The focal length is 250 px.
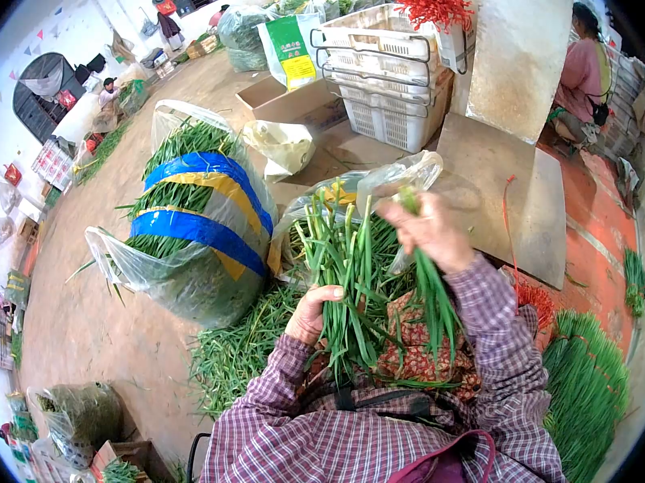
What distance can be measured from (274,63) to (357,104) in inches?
19.56

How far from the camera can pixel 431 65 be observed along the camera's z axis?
0.642m

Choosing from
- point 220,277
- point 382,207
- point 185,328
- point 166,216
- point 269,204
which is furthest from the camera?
point 185,328

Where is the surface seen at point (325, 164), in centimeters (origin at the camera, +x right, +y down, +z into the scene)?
(1.4, -36.0, 112.8)

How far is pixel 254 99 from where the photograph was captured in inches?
43.63

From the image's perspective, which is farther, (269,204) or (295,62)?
(295,62)

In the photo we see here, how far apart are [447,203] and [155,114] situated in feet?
2.600

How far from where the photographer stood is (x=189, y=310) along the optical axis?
0.605 metres

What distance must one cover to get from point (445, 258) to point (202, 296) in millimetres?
565

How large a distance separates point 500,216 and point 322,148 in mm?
932

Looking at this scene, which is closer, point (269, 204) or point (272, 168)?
point (269, 204)

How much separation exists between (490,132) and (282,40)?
1.025 m

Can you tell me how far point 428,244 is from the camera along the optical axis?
249mm

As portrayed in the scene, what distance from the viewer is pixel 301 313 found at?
37.0 centimetres

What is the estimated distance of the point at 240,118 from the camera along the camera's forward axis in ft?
5.166

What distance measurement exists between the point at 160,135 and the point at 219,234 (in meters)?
0.400

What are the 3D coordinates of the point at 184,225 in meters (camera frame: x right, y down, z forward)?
(-0.298, -0.035, 0.478)

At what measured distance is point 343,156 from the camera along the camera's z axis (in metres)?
1.133

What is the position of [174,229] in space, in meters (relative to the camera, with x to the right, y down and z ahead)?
(-0.321, -0.026, 0.470)

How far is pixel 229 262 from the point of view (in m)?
0.591

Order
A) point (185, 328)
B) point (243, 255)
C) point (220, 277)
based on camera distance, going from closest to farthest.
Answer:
point (220, 277)
point (243, 255)
point (185, 328)

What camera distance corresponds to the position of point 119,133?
2.321 metres

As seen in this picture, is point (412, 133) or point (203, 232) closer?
point (203, 232)
